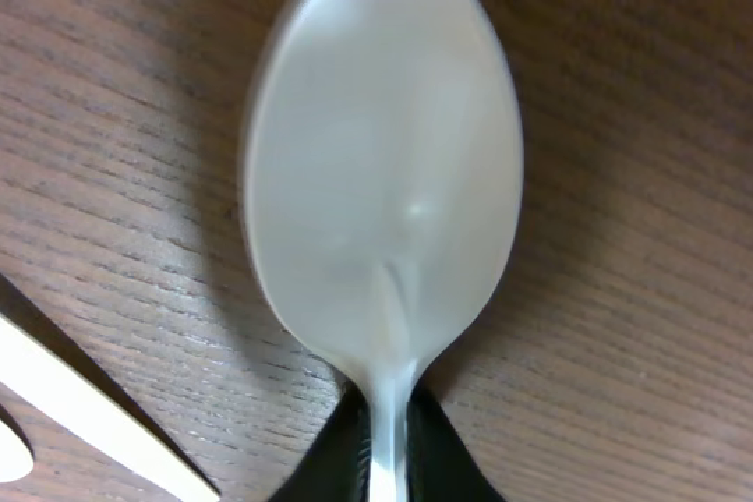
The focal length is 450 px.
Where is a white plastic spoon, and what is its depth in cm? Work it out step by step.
Position in the image: (384, 172)
Edge pixels: (250, 251), (508, 251)
Apparent span = 508 - 250 = 258 px
True span ~ 4.3 cm
Depth = focal length * true span / apparent span = 450 * 4.3 / 258 = 7.5 cm
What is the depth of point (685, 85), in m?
0.066
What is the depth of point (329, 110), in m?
0.065
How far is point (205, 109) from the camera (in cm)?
6.6
